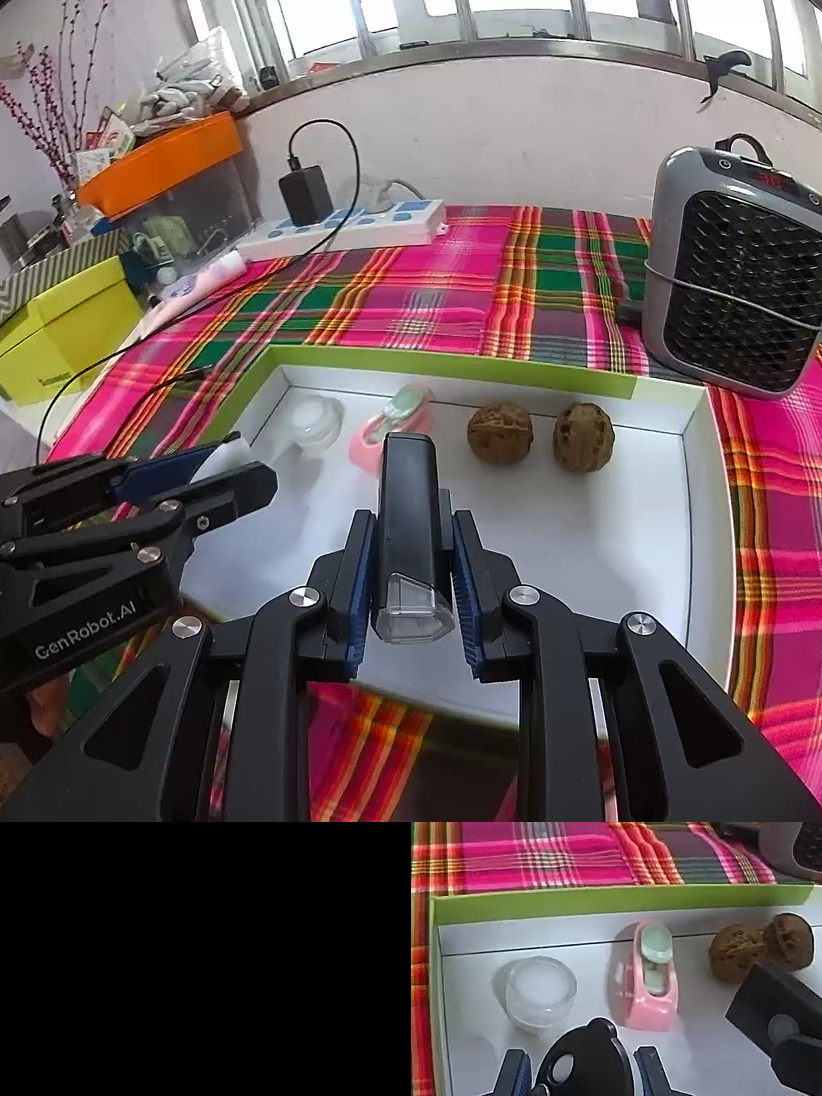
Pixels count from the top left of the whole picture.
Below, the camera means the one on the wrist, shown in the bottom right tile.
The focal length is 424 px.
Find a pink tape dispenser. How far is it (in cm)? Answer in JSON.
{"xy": [645, 981], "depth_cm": 16.8}
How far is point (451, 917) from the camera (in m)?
0.168
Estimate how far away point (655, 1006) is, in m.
0.164
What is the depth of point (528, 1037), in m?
0.165
